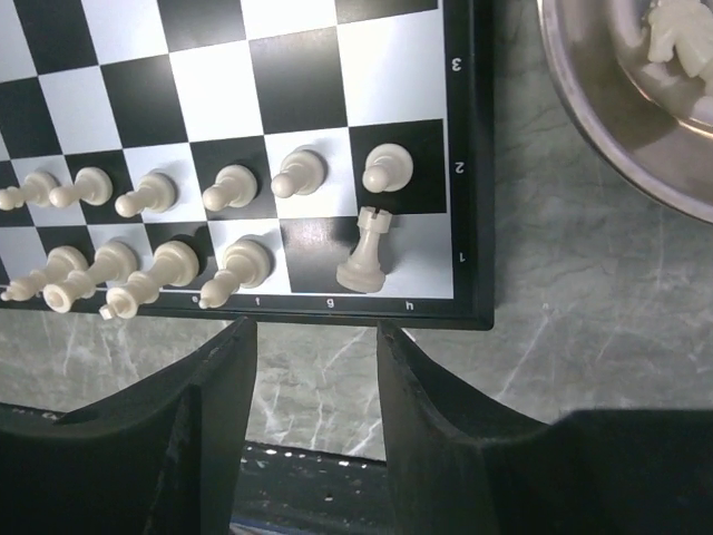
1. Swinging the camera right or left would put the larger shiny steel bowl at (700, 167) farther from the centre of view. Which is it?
Left
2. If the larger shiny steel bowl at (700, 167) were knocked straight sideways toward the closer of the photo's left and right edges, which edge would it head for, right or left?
Right
